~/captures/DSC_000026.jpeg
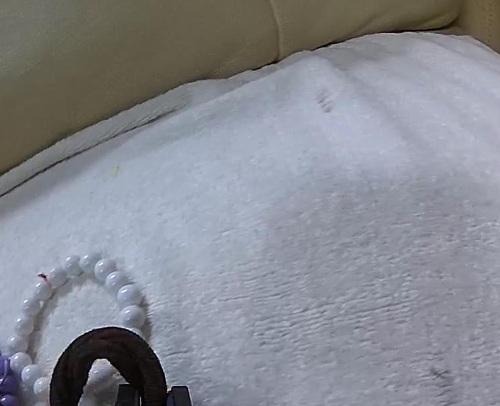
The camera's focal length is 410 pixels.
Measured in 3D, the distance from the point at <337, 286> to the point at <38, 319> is 127 mm.
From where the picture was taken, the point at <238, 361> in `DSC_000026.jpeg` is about 129 mm away.
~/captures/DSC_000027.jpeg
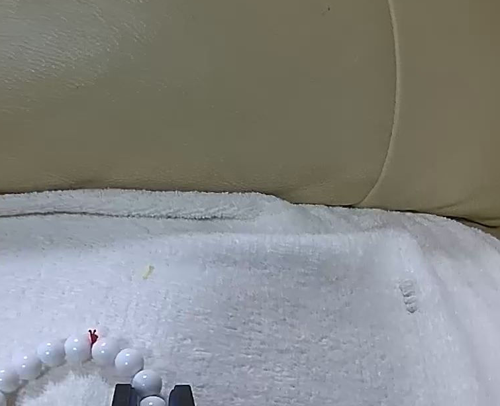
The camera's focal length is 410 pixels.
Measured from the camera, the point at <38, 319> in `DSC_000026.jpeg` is 157 mm away.
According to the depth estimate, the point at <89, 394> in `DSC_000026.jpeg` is 130 mm from the camera.
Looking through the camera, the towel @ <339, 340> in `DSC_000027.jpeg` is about 149 mm away.
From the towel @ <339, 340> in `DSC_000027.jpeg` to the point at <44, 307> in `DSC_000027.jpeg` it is 115 mm.
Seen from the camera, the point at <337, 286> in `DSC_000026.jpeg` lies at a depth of 139 mm.
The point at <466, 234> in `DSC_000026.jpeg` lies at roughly 141 mm from the camera.
